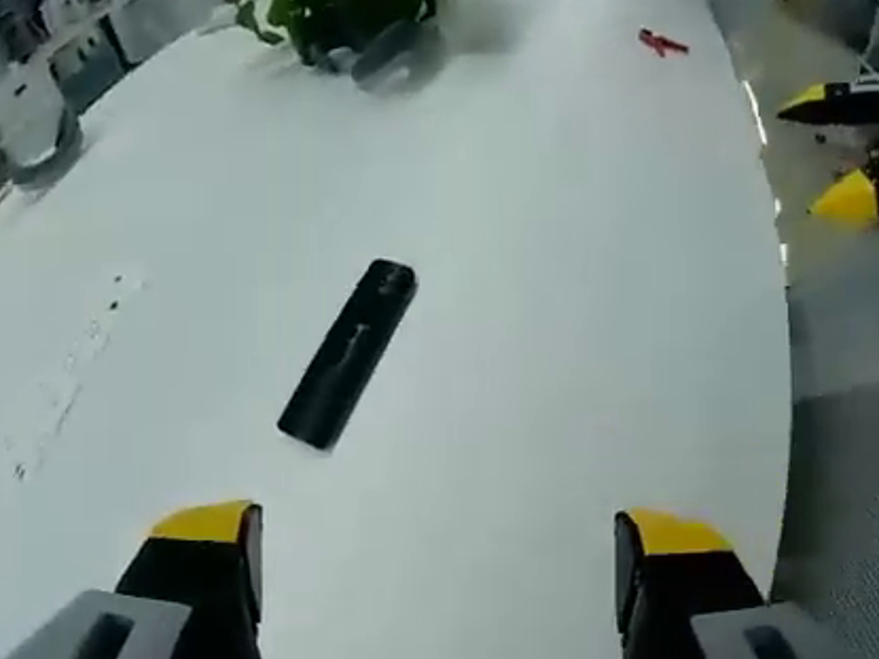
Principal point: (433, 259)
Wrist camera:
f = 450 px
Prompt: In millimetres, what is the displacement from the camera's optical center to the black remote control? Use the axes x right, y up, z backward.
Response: (-65, -45, -306)

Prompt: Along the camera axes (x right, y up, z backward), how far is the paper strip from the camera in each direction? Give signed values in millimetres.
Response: (-363, -80, -319)

